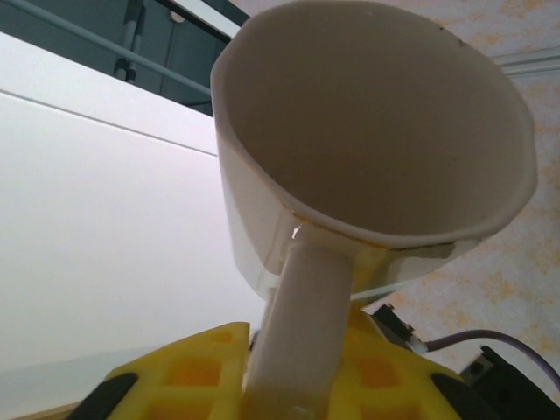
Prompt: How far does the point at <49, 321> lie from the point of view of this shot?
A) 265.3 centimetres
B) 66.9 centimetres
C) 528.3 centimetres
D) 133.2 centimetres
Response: D) 133.2 centimetres

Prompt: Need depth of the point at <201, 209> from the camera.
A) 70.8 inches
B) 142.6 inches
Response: A) 70.8 inches

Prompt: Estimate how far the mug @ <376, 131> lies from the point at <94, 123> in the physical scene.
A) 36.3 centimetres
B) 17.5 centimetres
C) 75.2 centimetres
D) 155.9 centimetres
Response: D) 155.9 centimetres

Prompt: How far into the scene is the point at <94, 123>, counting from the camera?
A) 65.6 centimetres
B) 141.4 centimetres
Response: B) 141.4 centimetres

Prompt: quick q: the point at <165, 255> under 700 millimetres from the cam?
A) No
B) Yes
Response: A) No

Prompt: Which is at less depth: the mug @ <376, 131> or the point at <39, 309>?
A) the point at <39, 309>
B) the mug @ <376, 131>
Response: B) the mug @ <376, 131>

